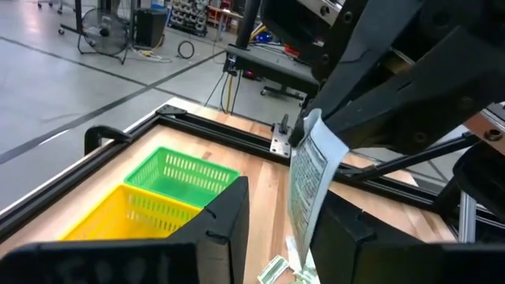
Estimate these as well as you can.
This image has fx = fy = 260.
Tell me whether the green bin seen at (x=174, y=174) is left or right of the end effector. Pretty sure it's left.
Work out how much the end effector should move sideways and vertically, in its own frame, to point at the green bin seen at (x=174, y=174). Shift 156 mm to the left and 154 mm down.
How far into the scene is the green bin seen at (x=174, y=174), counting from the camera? Depth: 461 mm.
